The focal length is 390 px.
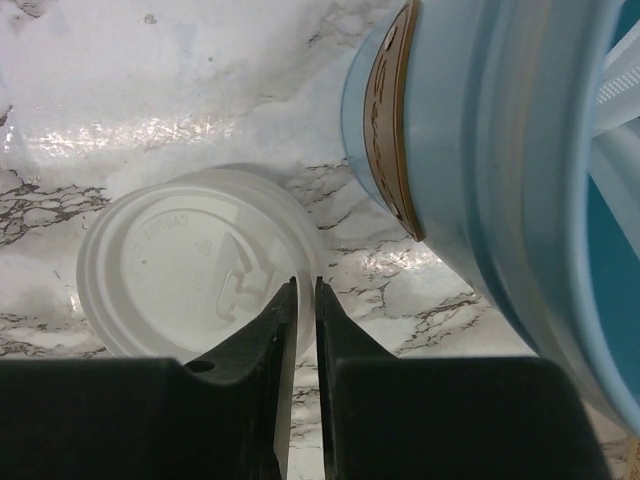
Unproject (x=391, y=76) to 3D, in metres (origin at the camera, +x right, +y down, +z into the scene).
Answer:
(0.015, -0.036, 0.085)

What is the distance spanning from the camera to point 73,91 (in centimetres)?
16.9

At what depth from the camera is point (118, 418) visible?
0.102ft

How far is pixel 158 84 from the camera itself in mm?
170

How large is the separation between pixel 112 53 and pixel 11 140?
60 millimetres

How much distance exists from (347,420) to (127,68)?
184mm

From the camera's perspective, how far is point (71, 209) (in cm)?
18.3

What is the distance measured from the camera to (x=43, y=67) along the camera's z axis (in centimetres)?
16.5

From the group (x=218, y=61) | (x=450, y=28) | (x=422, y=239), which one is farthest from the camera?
(x=218, y=61)

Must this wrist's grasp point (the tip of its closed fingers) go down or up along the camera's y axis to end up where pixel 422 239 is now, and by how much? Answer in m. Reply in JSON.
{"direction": "up", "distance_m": 0.020}

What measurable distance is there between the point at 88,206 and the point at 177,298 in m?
0.062

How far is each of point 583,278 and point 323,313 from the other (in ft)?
0.263

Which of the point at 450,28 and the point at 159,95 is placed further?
the point at 159,95

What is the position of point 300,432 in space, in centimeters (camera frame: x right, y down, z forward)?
(-1.3, 11.2, 22.9)

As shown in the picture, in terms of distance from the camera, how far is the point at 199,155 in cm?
18.0

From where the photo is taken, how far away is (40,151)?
0.572ft

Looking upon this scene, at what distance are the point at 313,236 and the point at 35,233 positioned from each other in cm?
13.2

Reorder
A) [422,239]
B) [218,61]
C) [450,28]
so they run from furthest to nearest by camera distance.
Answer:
[218,61]
[422,239]
[450,28]

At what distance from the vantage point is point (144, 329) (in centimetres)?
17.7

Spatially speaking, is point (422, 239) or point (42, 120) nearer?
point (422, 239)

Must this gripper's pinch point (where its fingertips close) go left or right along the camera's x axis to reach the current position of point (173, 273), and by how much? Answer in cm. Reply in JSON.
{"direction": "left", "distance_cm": 6.0}

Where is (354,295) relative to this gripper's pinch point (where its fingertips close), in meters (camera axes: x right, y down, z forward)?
(0.023, 0.008, 0.058)

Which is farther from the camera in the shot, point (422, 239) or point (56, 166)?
point (56, 166)

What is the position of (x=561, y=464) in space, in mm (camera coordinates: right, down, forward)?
(18, 16, 29)

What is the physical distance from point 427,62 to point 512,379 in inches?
2.16

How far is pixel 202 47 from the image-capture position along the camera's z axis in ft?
0.550

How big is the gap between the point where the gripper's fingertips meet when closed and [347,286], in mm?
59
